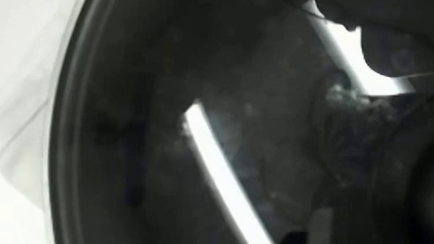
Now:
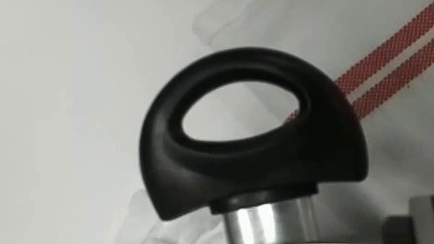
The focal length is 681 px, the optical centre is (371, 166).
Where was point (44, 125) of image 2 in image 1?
out of view
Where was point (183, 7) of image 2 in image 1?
out of view
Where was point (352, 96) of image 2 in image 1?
out of view
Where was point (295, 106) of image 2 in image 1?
out of view
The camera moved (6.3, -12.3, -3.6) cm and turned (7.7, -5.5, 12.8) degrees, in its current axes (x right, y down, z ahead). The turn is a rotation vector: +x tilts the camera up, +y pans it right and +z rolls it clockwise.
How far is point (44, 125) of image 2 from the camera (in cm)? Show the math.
Match in image 1: out of view, so can't triangulate
Depth ≈ 36.8 cm
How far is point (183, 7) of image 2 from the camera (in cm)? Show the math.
Match in image 1: out of view, so can't triangulate
Depth ≈ 36.5 cm
